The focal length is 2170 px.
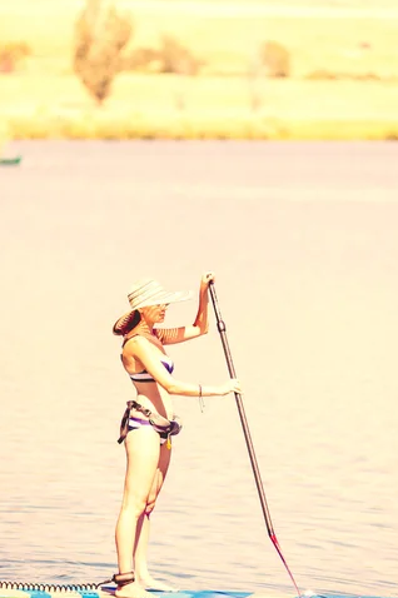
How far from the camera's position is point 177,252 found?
1591 inches

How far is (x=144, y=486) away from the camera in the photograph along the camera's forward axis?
10884 millimetres

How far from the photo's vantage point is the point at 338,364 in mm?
22869

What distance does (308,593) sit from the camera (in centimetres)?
1135

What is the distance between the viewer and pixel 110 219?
51.7 meters

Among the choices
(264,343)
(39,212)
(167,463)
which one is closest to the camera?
(167,463)

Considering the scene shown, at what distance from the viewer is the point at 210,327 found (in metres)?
26.7

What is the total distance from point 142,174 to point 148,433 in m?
67.4

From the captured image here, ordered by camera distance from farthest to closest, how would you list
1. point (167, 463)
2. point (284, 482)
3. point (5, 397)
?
1. point (5, 397)
2. point (284, 482)
3. point (167, 463)

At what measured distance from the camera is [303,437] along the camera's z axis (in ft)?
58.3

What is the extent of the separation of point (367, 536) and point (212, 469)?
260 centimetres

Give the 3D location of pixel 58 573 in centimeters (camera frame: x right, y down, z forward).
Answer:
(-80, 156, 1234)

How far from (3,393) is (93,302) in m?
9.21

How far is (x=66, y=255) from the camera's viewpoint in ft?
128

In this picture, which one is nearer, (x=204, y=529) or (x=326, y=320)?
(x=204, y=529)

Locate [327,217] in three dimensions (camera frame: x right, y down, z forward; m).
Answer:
(3.25, -2.08, 54.90)

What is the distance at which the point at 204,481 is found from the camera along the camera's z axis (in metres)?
15.5

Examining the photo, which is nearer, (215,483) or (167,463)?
(167,463)

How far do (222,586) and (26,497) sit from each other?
9.60 ft

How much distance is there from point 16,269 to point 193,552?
2296 centimetres

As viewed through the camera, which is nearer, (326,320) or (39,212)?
(326,320)

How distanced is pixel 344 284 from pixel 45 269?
17.4 ft

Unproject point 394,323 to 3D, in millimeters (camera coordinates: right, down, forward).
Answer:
(2456, 306, 27157)
